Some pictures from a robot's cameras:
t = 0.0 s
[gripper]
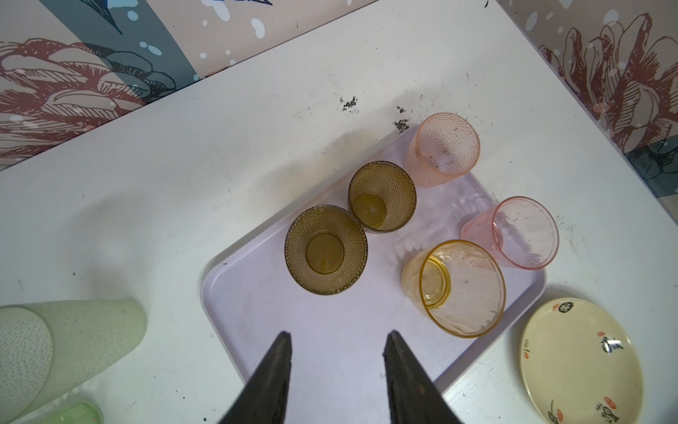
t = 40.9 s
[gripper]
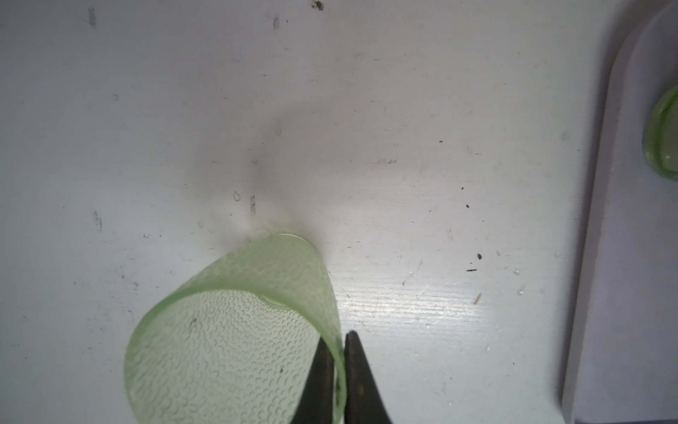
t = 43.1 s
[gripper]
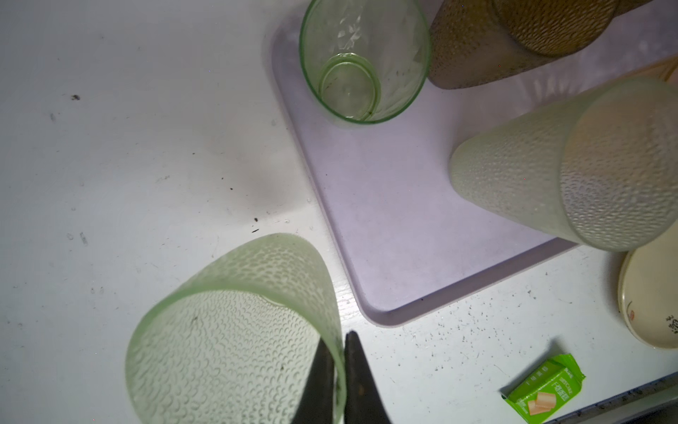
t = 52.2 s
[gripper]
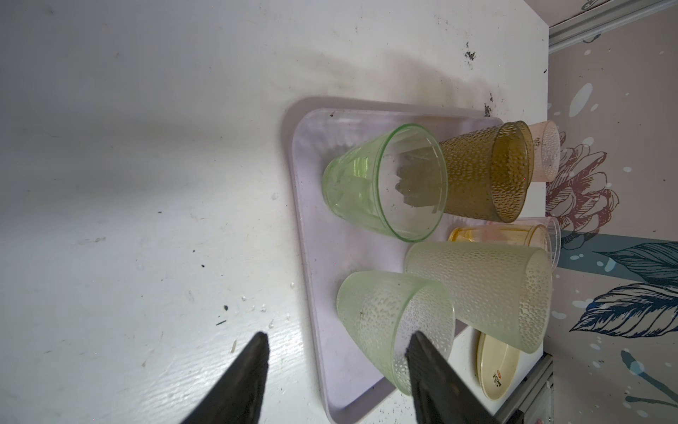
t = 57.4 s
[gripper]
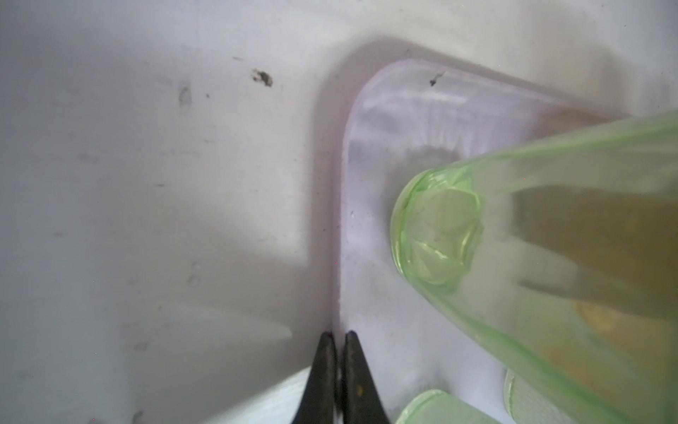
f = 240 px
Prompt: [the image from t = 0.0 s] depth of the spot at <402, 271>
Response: Along the camera's viewing axis, the spot at <402, 271> is 12.3 inches out.

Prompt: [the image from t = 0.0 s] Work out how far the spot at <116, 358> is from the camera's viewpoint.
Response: The spot at <116, 358> sits 9.8 inches from the camera.

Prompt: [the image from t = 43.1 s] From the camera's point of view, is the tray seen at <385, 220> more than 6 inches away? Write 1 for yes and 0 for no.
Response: 1

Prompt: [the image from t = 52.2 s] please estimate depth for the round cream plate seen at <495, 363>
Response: The camera is separated from the round cream plate seen at <495, 363> by 16.4 inches.

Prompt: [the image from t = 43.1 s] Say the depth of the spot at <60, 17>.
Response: The range from the camera to the spot at <60, 17> is 7.2 inches.

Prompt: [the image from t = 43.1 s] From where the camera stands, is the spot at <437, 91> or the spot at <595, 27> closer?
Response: Between the spot at <595, 27> and the spot at <437, 91>, the nearer to the camera turns out to be the spot at <595, 27>.

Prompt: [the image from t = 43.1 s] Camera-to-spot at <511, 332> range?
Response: In camera coordinates, the spot at <511, 332> has a depth of 10.2 inches.

